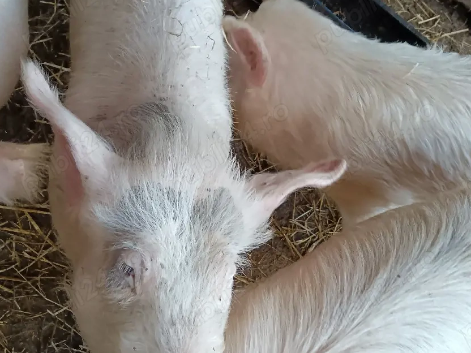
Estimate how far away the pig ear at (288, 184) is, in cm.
64.5
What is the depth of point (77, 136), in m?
0.582
